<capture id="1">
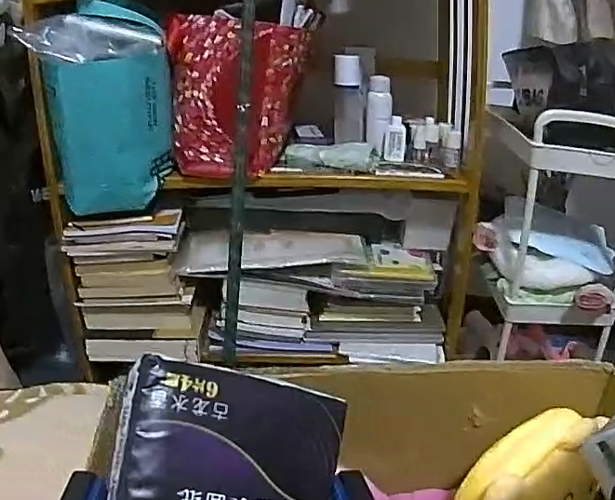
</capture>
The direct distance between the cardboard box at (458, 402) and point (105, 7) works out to 0.764 m.
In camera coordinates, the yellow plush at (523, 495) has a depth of 0.213 m.
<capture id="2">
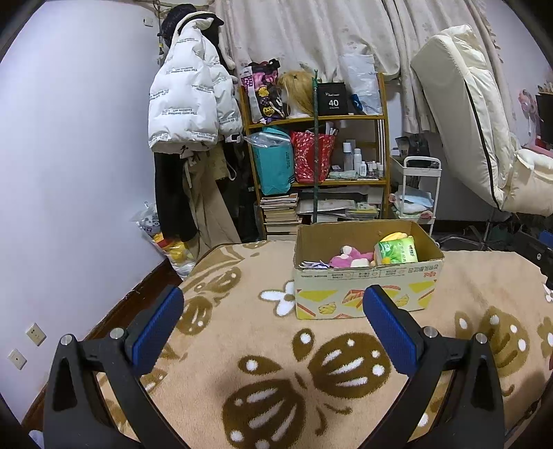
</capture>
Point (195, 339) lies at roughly 0.320 m from the camera.
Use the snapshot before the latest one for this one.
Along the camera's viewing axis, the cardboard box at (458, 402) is 0.254 m out.
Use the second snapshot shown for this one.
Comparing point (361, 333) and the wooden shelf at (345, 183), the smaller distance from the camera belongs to point (361, 333).
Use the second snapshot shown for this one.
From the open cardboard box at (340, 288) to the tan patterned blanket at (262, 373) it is 0.167 m.
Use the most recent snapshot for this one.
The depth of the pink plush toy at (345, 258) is 0.388 m.
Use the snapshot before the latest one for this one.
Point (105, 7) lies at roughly 0.769 m from the camera.
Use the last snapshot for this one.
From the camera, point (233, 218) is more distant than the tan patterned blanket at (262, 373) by 0.966 m.
